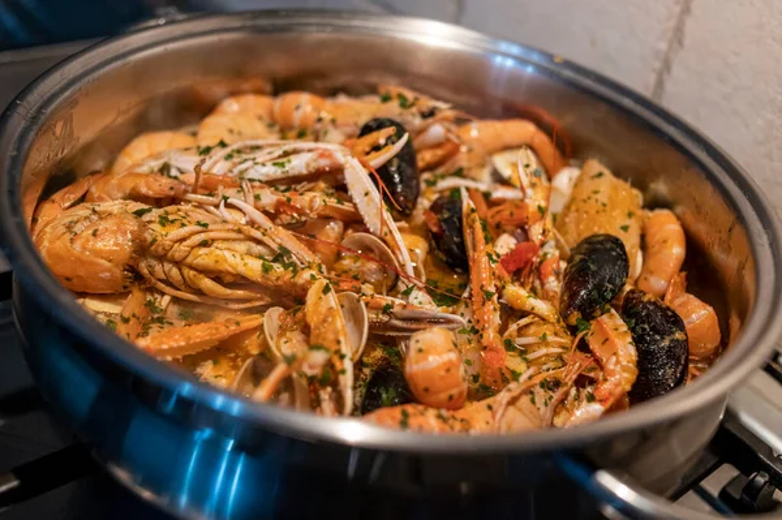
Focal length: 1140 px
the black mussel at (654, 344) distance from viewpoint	46.5 cm
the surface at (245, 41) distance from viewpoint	57.7 cm
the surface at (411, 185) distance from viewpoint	53.2 cm
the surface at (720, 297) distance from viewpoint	50.6 cm
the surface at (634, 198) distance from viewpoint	55.2 cm
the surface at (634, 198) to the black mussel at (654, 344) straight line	10.9 cm
